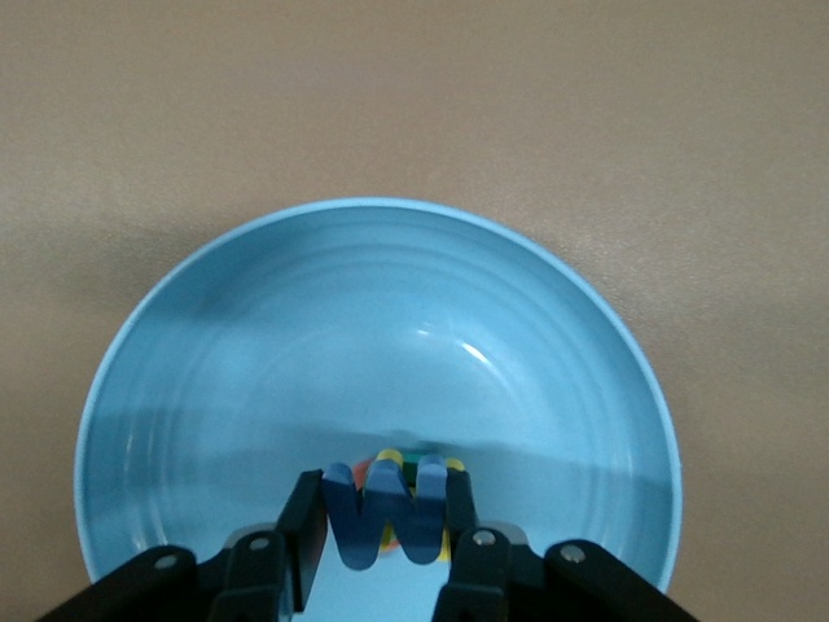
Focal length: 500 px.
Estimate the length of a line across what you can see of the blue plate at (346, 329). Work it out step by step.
Real size: about 18.0 cm
Opposite edges: (94, 385), (662, 396)
Apparent size = sqrt((662 - 94)^2 + (396 - 385)^2) = 568 px
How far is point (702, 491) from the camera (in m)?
0.181
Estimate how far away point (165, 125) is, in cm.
18.2
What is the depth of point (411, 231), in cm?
16.2
